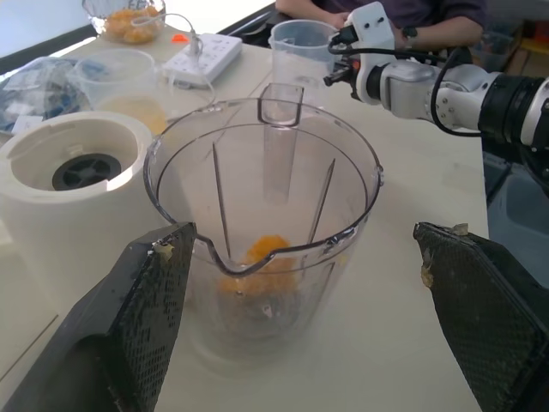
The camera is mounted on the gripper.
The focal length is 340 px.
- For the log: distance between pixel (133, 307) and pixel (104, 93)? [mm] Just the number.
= 422
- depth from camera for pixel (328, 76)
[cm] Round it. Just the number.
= 44
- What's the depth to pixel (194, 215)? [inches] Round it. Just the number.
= 10
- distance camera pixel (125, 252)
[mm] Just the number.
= 73
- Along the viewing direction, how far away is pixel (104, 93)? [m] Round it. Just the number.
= 0.41
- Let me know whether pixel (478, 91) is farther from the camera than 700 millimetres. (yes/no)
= No.
